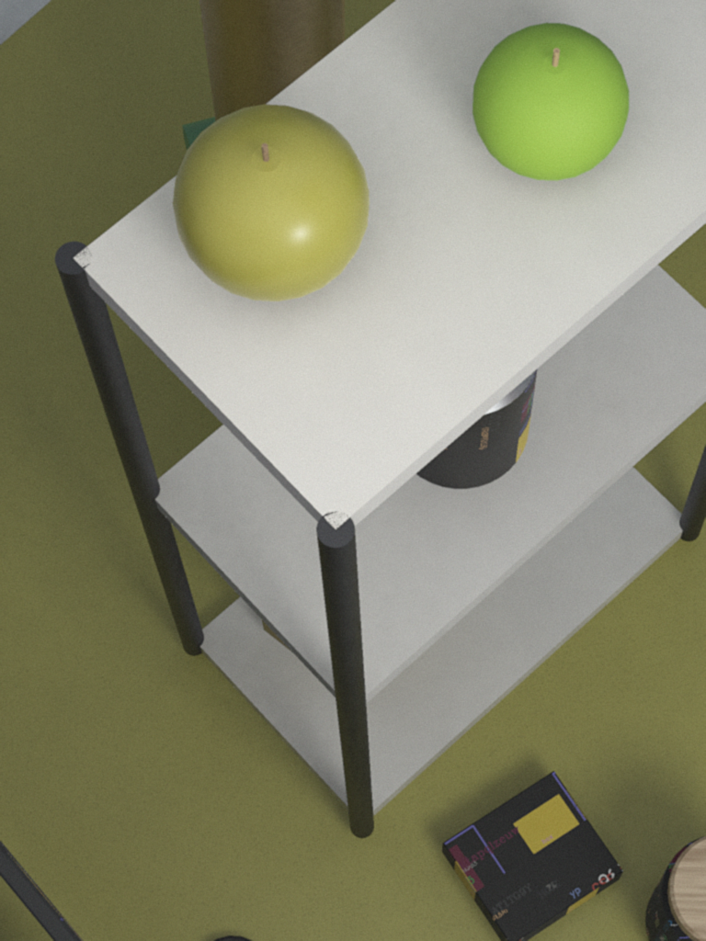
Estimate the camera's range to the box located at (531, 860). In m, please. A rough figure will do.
1.4 metres
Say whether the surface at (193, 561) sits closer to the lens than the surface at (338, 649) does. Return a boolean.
false
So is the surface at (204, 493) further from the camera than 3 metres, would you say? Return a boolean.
false
